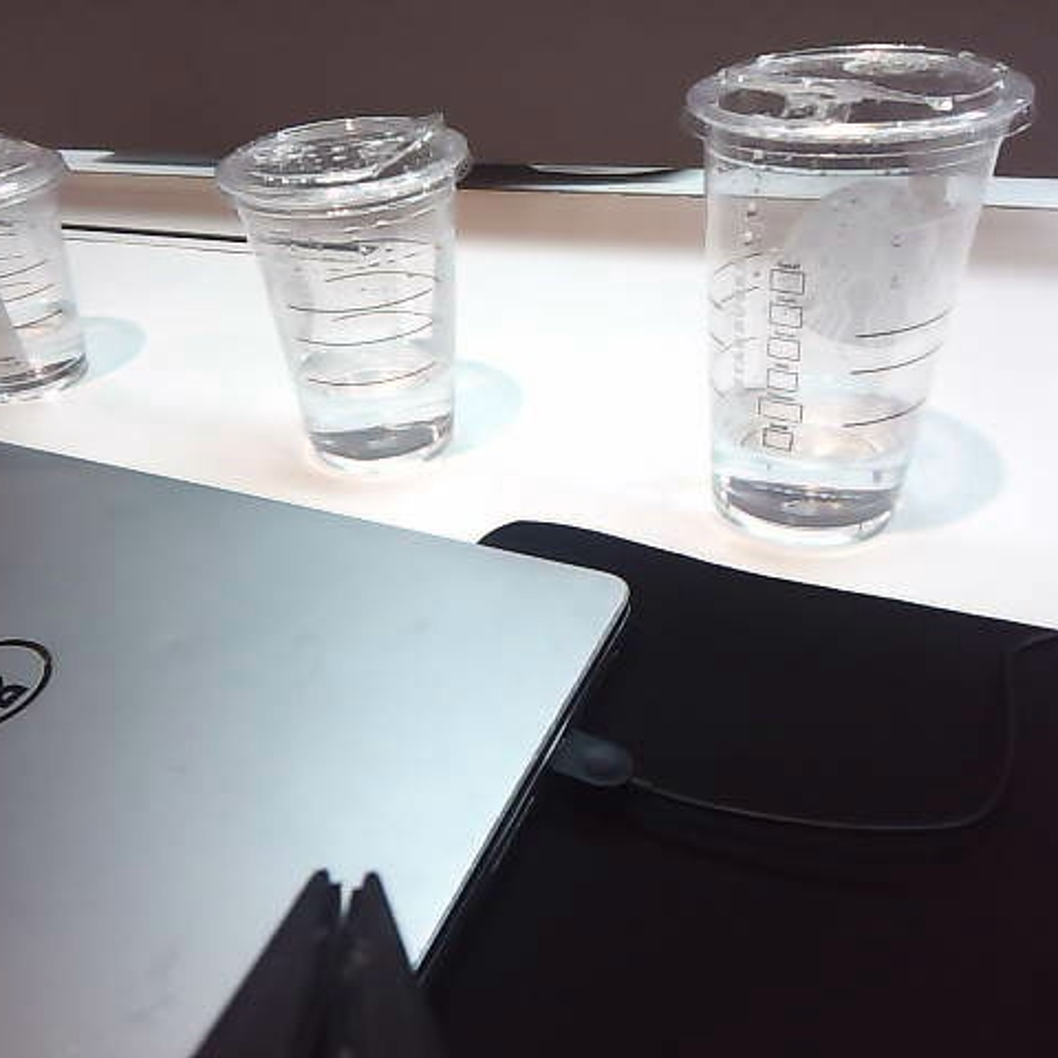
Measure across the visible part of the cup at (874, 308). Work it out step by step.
Physical size ≈ 15.7 cm
Opposite edges: (855, 47), (890, 518)
Size in pixels = √((890 - 855)² + (518 - 47)²) = 472 px
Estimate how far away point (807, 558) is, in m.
0.353
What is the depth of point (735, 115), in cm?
28.5
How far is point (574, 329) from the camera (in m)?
0.530
